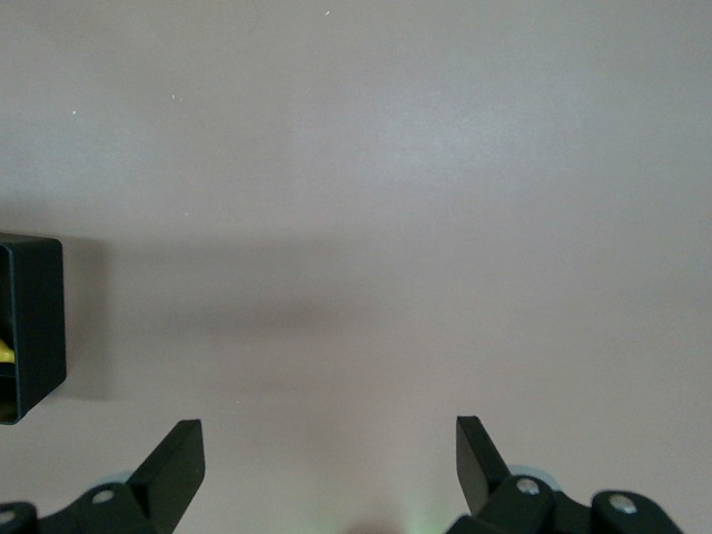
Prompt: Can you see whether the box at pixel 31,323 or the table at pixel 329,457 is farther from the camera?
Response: The table

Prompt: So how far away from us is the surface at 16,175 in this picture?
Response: About 59.7 cm

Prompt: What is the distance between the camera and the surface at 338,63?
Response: About 55.9 cm

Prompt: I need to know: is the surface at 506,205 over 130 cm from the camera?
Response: No

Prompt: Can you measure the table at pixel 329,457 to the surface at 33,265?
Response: About 49.4 cm

